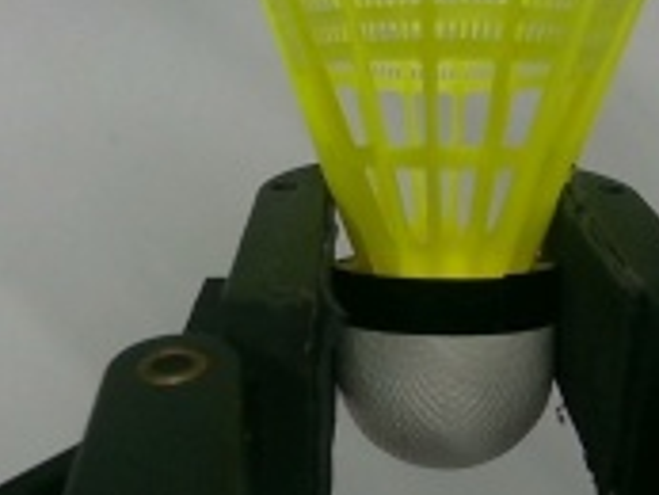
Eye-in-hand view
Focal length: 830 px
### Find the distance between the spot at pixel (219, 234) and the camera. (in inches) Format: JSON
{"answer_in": 7.5}

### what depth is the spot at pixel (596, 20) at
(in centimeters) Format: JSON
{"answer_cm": 6.4}

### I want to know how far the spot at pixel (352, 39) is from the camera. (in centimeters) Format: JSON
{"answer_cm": 6.7}

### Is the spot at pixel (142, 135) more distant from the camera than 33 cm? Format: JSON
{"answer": false}

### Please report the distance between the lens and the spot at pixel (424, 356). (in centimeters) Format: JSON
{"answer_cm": 8.0}

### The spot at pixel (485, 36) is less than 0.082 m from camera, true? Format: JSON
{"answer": true}

